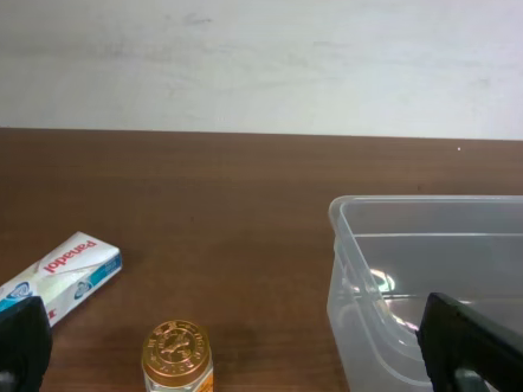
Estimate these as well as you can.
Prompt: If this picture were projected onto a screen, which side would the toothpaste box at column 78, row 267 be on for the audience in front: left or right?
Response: Left.

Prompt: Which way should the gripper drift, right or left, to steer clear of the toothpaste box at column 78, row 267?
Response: Right.

